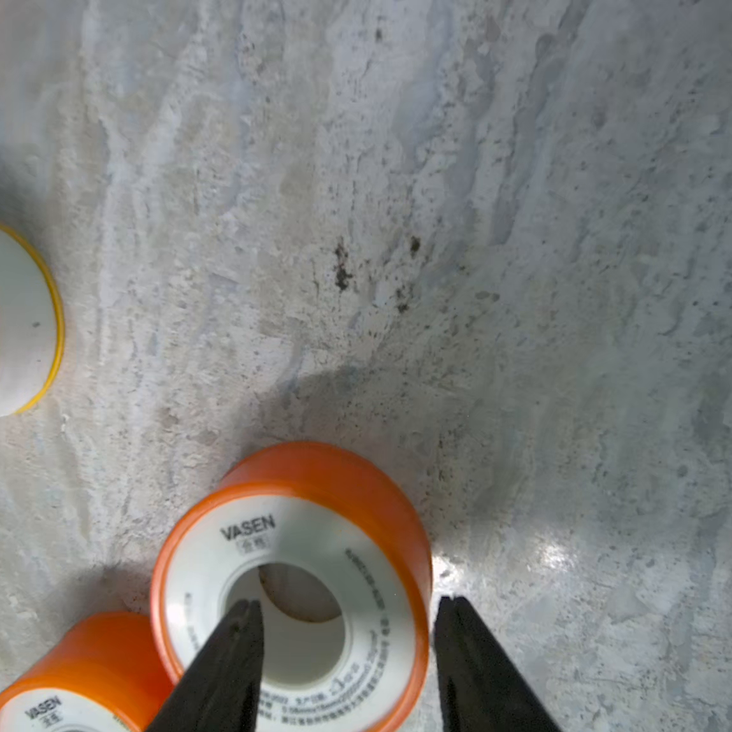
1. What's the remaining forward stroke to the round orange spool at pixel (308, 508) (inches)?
0.3in.
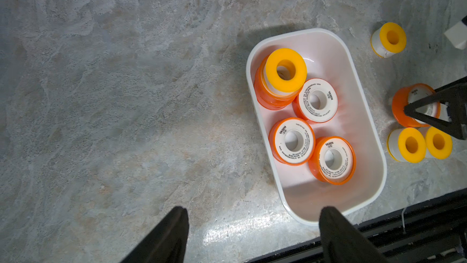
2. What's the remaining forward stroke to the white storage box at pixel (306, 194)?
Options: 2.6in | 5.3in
5.3in
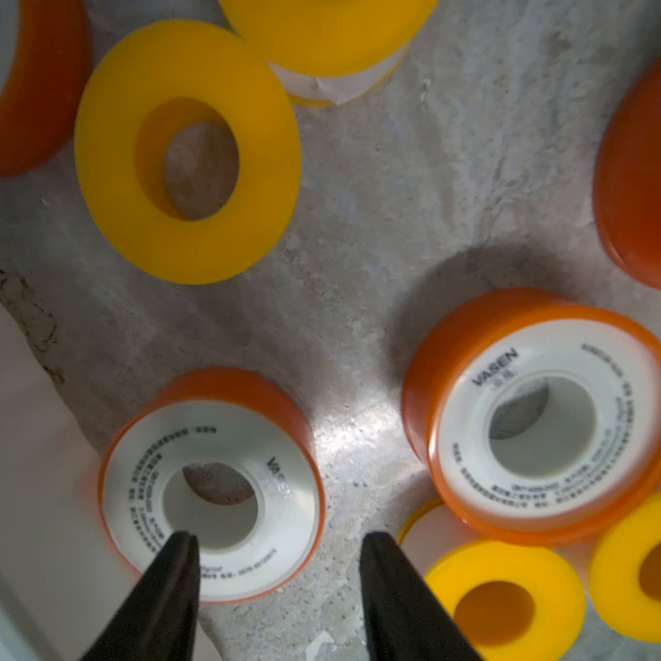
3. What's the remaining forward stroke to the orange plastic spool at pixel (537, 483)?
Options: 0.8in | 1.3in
0.8in
